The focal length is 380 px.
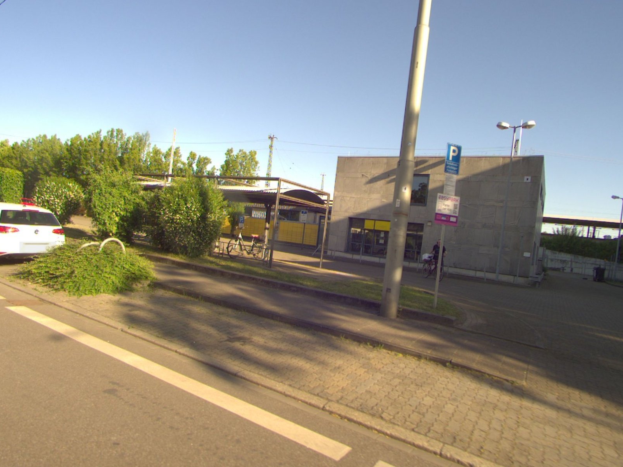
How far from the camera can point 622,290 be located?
88.6 ft

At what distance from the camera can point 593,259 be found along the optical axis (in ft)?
209

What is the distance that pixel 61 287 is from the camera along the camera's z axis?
7255 mm

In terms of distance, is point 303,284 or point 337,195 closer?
point 303,284

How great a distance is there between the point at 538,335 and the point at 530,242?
1504cm

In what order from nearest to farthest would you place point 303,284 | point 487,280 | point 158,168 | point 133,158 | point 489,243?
point 303,284
point 487,280
point 489,243
point 158,168
point 133,158

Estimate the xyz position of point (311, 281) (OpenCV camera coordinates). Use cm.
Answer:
(0, 117, 979)

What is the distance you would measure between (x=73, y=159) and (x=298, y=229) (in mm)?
31021

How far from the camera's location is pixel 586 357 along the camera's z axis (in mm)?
5898

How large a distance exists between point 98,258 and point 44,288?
41.7 inches

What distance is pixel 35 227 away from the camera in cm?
941

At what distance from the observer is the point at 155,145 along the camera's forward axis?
148 ft

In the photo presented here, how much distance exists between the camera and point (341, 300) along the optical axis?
8105 millimetres

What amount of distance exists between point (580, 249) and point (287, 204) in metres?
67.8

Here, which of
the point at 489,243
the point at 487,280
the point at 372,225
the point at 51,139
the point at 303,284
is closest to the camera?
the point at 303,284

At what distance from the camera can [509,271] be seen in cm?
2066

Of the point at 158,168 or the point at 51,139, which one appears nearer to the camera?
the point at 158,168

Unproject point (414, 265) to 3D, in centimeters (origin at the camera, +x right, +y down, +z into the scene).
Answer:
(634, 187, 2345)

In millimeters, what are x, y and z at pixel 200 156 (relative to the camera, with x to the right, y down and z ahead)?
(-10581, -7102, 37172)

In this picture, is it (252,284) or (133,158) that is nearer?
(252,284)

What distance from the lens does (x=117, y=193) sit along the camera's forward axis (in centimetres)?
1328

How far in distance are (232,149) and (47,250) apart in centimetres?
2628

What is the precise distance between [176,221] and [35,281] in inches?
166
